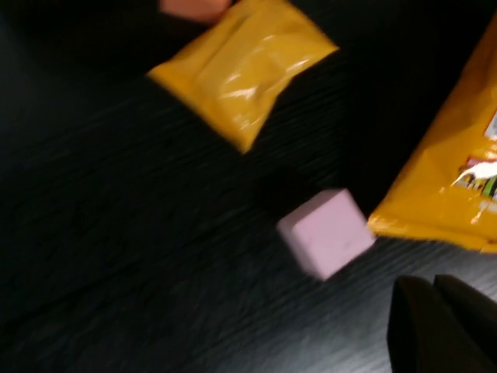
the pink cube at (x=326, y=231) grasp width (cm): 4.9
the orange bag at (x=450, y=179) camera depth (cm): 27.2
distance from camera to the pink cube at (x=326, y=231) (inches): 10.2
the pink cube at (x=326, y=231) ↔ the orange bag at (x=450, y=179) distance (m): 0.080
